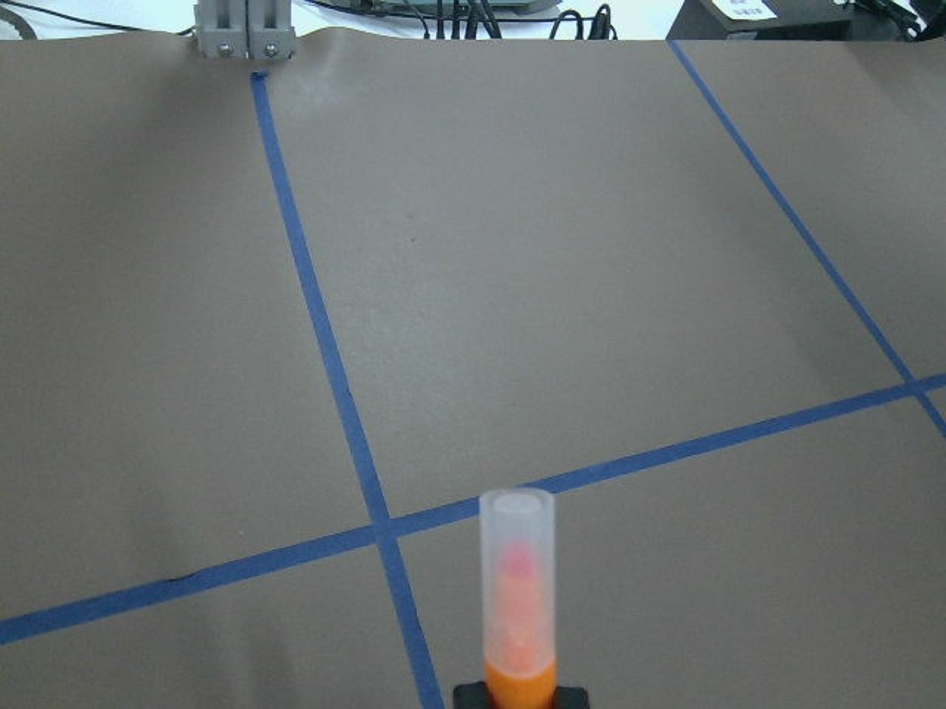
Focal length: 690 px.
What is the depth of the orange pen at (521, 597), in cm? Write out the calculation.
True span ≈ 1.6 cm
Opposite edges: (484, 599), (553, 597)
Span in the image = √((553 − 484)² + (599 − 597)²) = 69 px
Distance from the camera = focal length × true span / span in the image = 690 × 1.6 / 69 = 16.0 cm
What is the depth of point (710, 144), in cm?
59.5
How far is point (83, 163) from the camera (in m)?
0.43
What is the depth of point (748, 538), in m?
0.40
